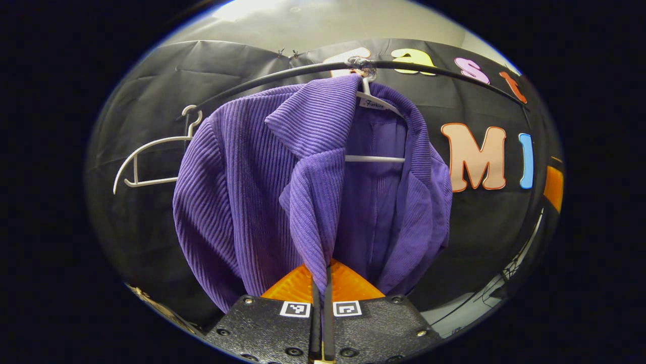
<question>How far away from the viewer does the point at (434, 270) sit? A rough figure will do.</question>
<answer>Approximately 501 millimeters.</answer>
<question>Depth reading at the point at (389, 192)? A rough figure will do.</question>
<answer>Approximately 222 millimeters.</answer>
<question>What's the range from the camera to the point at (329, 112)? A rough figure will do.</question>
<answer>Approximately 113 millimeters.</answer>
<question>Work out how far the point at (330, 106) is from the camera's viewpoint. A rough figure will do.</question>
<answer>Approximately 115 millimeters.</answer>
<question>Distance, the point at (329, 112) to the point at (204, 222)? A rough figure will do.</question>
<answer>Approximately 128 millimeters.</answer>
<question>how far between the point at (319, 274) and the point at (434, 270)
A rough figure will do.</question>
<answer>Approximately 756 millimeters.</answer>
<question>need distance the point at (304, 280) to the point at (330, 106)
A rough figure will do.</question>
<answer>Approximately 150 millimeters.</answer>
